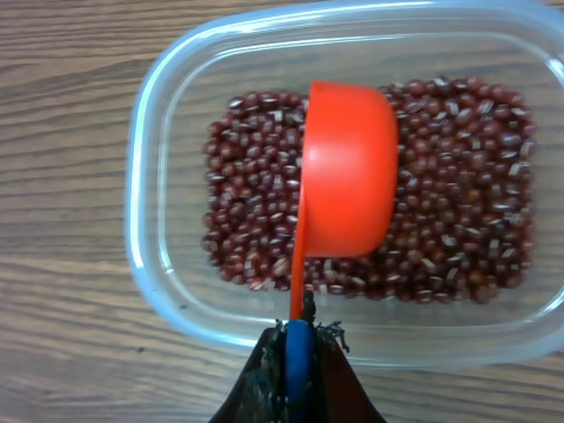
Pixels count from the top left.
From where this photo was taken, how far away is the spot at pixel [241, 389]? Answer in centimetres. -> roughly 6.4 cm
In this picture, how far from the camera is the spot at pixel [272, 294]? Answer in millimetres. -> roughly 198 mm
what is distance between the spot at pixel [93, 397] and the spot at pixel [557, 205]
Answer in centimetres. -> roughly 26.1 cm
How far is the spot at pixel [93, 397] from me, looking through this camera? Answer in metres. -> roughly 0.218 m
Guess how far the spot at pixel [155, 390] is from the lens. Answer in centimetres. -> roughly 21.0 cm
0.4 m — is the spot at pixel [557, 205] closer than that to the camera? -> yes
